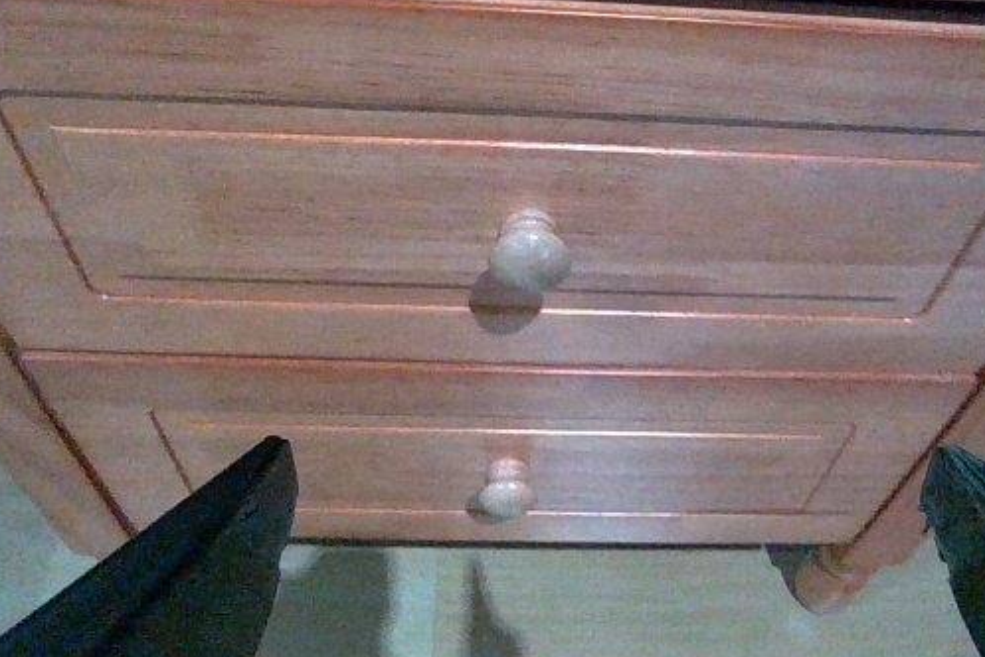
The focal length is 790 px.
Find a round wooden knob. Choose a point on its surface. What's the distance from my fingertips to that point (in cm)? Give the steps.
Where the fingertips would meet: pixel (606, 472), depth: about 10.2 cm
Round wooden knob: pixel (531, 260), depth: about 23.5 cm
Ahead = object depth - fingertip depth = 23.5 - 10.2 = 13.3 cm
Right of the fingertips: about -1.1 cm
Down from the fingertips: about -3.5 cm
Distance = sqrt(ahead^2 + right^2 + down^2) = sqrt(13.3^2 + (-1.1)^2 + (-3.5)^2) = 13.8 cm
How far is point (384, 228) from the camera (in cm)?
24.6
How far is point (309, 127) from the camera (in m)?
0.220
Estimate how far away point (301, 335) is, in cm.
28.3
